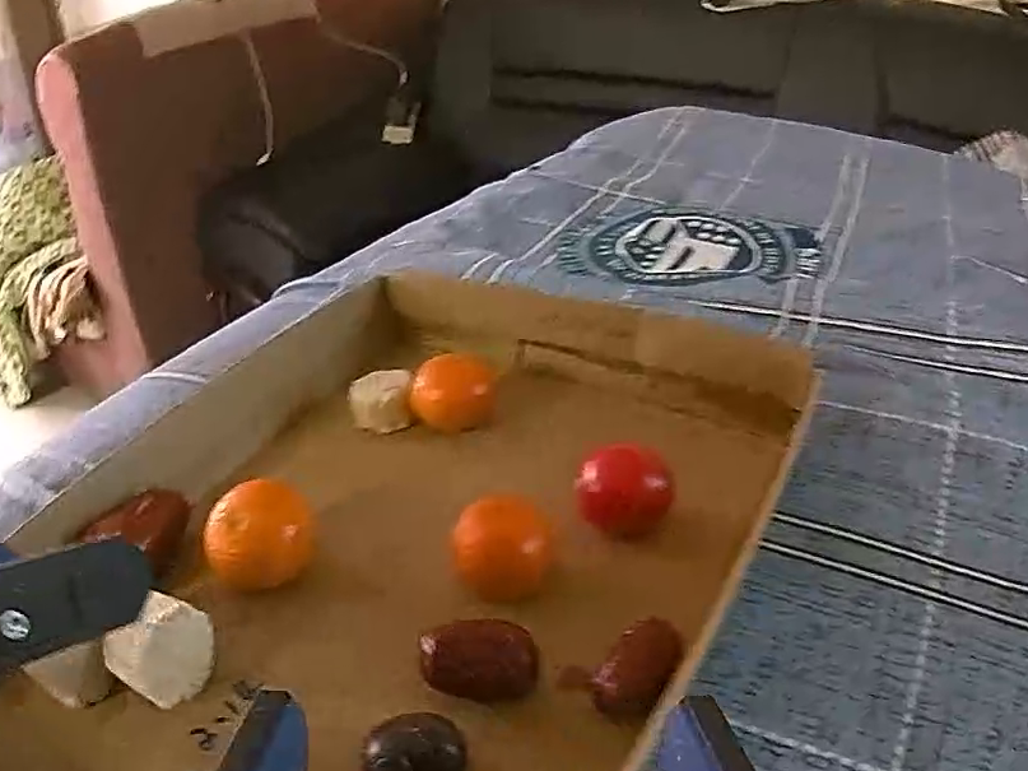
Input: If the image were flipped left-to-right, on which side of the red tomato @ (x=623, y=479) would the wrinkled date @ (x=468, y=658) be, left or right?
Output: right
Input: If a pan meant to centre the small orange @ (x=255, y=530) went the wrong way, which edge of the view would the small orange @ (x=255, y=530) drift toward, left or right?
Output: left
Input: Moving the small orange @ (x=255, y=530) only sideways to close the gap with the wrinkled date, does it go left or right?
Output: right
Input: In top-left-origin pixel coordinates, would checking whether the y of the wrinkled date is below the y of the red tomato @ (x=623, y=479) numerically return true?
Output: no
